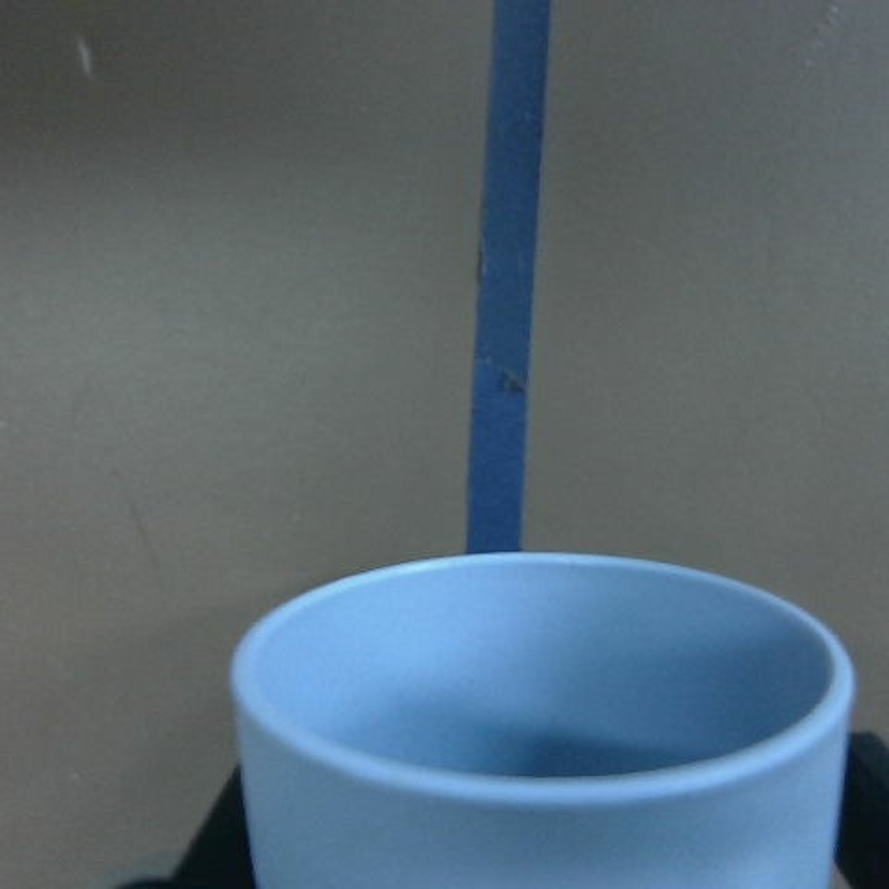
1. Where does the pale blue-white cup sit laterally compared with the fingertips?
Left: 8 mm
